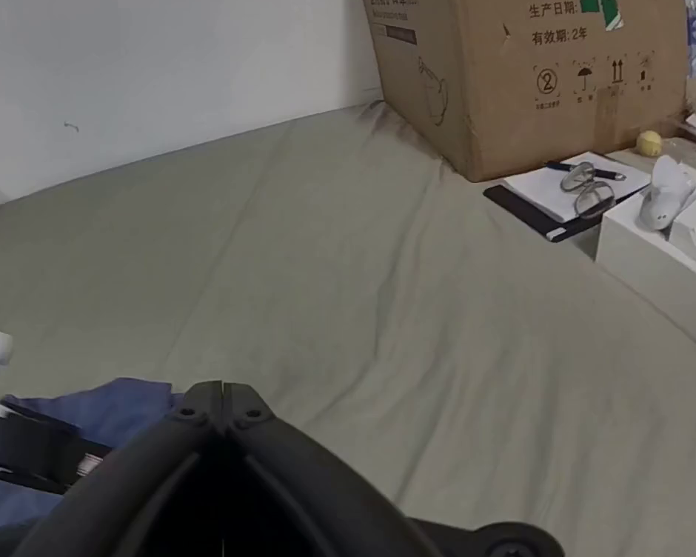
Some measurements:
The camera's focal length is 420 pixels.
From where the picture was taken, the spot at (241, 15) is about 94.3 cm away.
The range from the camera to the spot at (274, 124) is 113.9 cm.
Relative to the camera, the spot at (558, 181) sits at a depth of 59.3 cm.
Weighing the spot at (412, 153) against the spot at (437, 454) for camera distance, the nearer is the spot at (437, 454).
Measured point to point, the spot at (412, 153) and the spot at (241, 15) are 61.9 cm apart.
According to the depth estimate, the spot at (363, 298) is 48.2 cm from the camera.
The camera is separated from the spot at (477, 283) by 47.4 cm.
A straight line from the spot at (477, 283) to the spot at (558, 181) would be 25.4 cm long.
